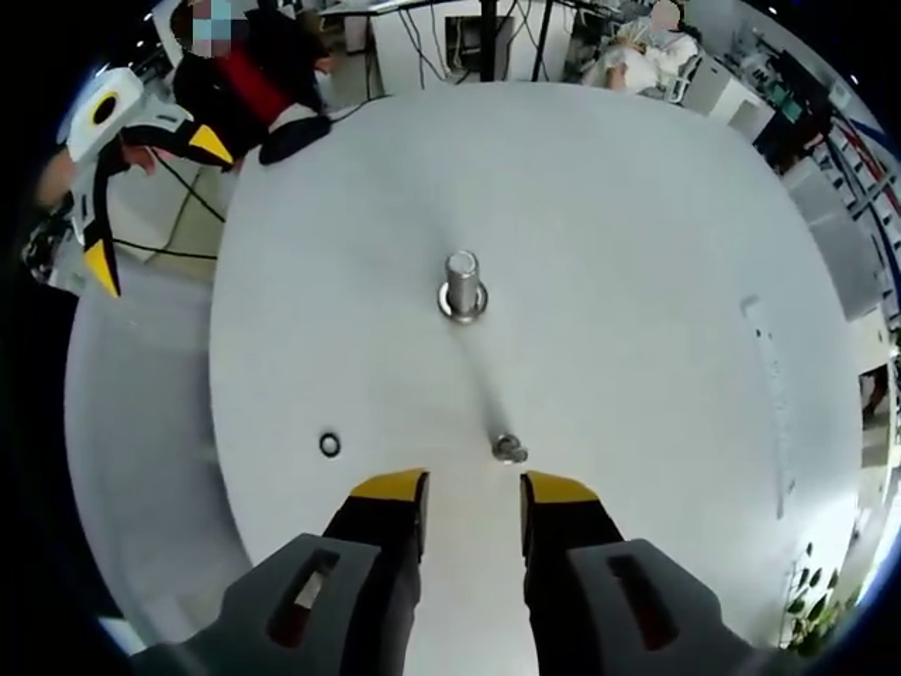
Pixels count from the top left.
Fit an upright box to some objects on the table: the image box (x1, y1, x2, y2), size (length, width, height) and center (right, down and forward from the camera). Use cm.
silver metal bolt: [438, 251, 487, 324], [3.3, 2.5, 6.7], [0.6, -2.9, 19.4] cm

